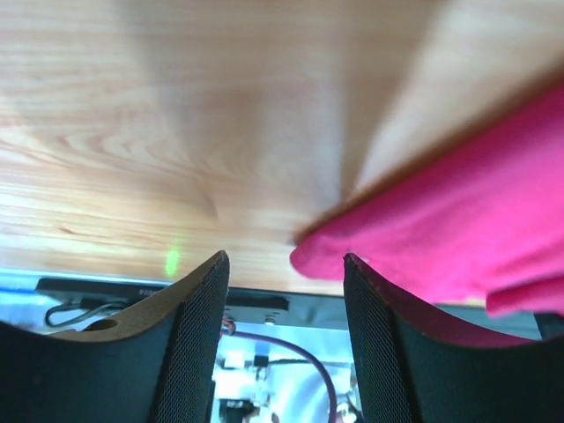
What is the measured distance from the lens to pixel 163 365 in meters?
0.072

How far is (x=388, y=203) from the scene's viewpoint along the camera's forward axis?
127mm

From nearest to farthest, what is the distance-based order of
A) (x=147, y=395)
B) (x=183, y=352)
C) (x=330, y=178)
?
(x=147, y=395), (x=183, y=352), (x=330, y=178)

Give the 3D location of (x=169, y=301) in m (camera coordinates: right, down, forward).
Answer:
(-0.032, 0.023, 0.091)

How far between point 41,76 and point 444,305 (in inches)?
11.26

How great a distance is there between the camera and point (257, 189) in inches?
5.15

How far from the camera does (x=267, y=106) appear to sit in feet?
0.302

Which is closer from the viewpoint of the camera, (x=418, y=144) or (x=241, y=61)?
(x=241, y=61)

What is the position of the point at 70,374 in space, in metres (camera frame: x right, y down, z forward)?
(-0.030, 0.022, 0.046)

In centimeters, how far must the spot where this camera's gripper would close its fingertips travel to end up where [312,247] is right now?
2.1

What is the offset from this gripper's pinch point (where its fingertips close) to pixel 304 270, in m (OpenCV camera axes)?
(0.010, 0.009, 0.034)

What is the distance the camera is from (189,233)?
6.86 inches

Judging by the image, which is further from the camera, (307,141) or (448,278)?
(448,278)

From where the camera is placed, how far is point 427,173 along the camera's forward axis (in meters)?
0.113

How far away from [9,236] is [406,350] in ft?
0.730

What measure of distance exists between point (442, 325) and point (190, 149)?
8.7cm

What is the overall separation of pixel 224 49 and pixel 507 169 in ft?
0.280

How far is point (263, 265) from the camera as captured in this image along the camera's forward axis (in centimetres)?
21.4

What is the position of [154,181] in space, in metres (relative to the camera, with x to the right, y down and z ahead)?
(-0.051, -0.013, 0.130)

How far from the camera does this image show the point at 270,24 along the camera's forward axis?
0.232 feet

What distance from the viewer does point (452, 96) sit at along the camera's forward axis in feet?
0.278

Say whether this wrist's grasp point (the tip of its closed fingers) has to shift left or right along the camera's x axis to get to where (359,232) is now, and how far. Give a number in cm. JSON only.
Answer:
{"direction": "right", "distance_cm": 3.1}

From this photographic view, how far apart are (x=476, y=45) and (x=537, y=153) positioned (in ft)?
0.131

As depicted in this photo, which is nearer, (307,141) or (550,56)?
(550,56)

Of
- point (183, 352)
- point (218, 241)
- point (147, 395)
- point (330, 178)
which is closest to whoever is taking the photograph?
point (147, 395)

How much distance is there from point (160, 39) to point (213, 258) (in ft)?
0.272

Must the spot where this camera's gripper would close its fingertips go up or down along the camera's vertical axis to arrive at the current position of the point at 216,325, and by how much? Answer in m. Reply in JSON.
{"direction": "down", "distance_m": 0.019}
